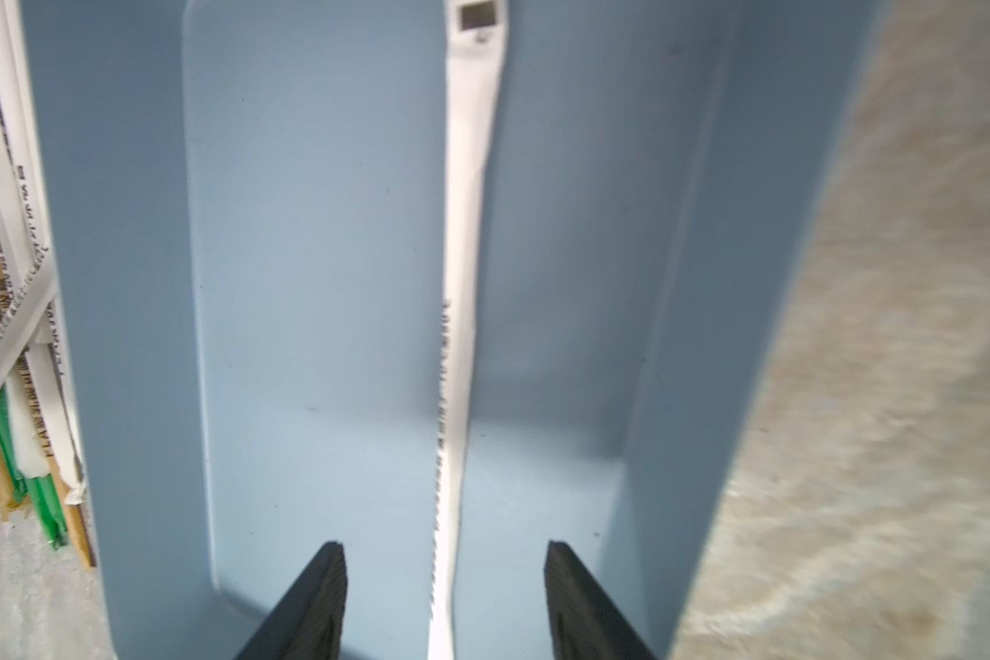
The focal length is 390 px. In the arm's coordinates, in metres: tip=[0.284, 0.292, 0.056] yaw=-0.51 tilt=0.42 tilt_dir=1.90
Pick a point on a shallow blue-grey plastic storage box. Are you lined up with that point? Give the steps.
Shallow blue-grey plastic storage box: pixel (242, 127)
Going straight down, the gripper lands at: (496, 487)
Error right in the picture ≈ -0.087 m
Error up in the picture ≈ 0.109 m
Picture right, in the arm's axes = (cos(yaw), sin(yaw)) = (cos(-0.51), sin(-0.51)) = (0.873, -0.488)
Picture up, in the arm's axes = (-sin(yaw), cos(yaw)) = (0.488, 0.873)
Move = error right × picture right + error up × picture up = -0.087 × (0.873, -0.488) + 0.109 × (0.488, 0.873) = (-0.023, 0.138) m
Goal = tip + move = (0.284, 0.292) + (-0.023, 0.138) = (0.261, 0.430) m
Distance to move = √((-0.023)² + 0.138²) = 0.140 m
Lined up (within 0.02 m)? 0.140 ≥ 0.02, so no
